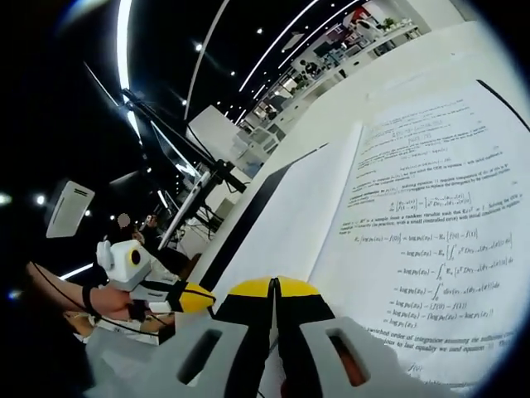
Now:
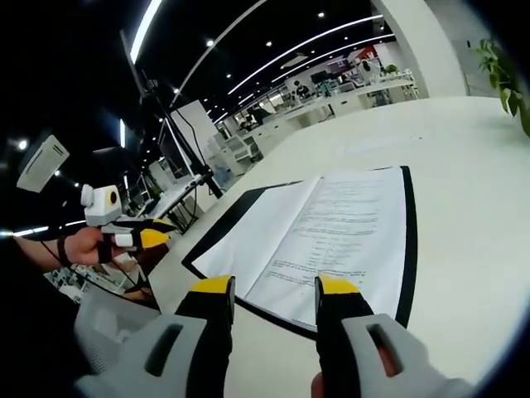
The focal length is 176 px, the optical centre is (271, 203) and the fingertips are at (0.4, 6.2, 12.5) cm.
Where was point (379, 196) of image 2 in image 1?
[478, 121]
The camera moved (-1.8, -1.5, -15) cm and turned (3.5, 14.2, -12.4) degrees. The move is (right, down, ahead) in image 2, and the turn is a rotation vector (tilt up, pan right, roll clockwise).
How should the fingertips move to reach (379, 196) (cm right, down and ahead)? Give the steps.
In image 1: (478, 121)
Lens distortion: too large to triangulate
Depth by eye ≈ 24.1 cm
Right of the camera ≈ 17.1 cm
Down from the camera ≈ -1.0 cm
Offset = (right, down, depth) − fingertips = (17.1, -1.0, 24.1) − (0.4, 6.2, 12.5) = (16.7, -7.2, 11.6) cm
Is that point where the fingertips would close? no
